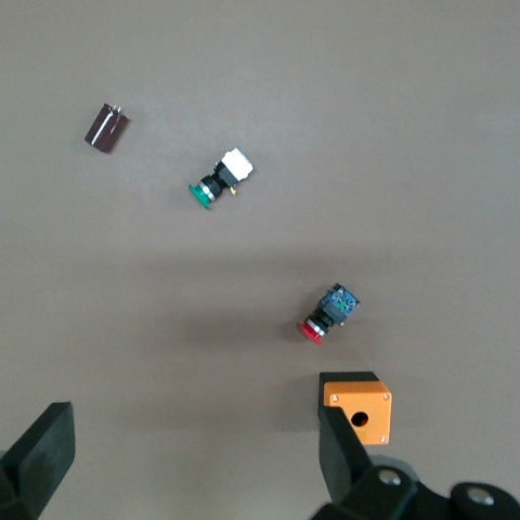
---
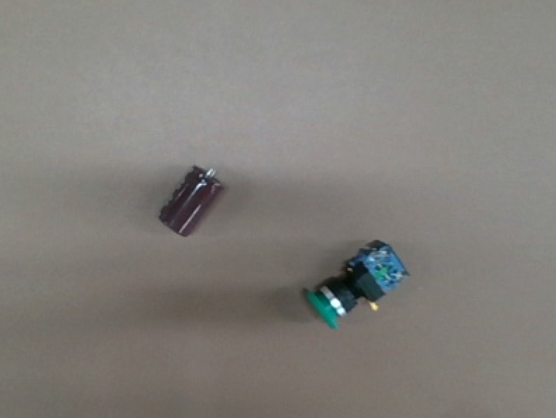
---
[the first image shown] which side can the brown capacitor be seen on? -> Left
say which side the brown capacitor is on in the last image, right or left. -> Left
